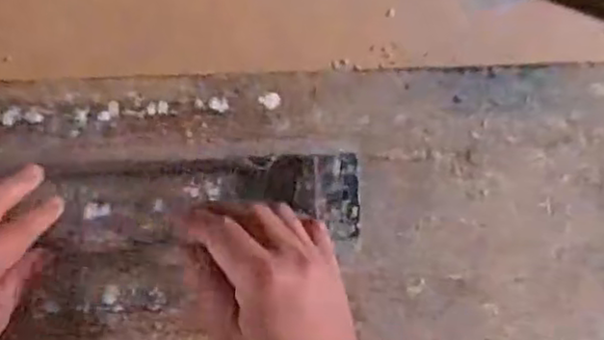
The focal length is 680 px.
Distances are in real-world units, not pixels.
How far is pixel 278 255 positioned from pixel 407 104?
0.840 ft

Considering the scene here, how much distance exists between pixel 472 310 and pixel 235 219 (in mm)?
253

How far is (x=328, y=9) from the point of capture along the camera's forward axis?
656 millimetres

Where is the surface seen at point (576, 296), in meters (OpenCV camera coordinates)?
(0.222, 0.108, 0.608)

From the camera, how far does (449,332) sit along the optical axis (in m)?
0.565

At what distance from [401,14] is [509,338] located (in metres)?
0.302

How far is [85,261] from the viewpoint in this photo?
0.505 meters

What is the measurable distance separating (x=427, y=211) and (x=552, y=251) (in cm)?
11.1

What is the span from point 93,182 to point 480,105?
0.329 meters

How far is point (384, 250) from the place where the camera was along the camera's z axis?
1.891ft

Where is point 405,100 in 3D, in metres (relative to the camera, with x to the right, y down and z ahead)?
(0.081, -0.055, 0.607)

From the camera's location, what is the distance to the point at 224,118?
21.91 inches

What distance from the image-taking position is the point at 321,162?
0.531 meters

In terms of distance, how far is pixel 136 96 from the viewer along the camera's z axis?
1.785 feet

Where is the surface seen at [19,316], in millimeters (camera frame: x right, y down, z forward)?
(-216, 111, 483)

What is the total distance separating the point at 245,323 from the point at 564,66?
0.400 meters

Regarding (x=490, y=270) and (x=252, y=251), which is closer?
(x=252, y=251)

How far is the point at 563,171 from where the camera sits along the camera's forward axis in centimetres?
62.5

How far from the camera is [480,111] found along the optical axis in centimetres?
61.9
